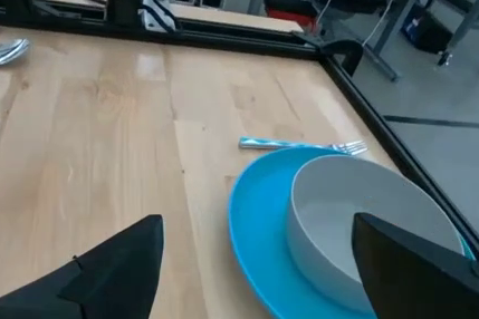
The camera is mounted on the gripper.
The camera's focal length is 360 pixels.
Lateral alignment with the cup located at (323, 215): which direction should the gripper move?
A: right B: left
A
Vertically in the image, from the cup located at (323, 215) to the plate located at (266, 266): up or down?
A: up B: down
B
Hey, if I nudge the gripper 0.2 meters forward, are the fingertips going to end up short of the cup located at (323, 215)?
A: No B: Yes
B
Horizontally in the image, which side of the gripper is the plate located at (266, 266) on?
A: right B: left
A
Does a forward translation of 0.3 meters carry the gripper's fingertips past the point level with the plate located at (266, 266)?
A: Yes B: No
A
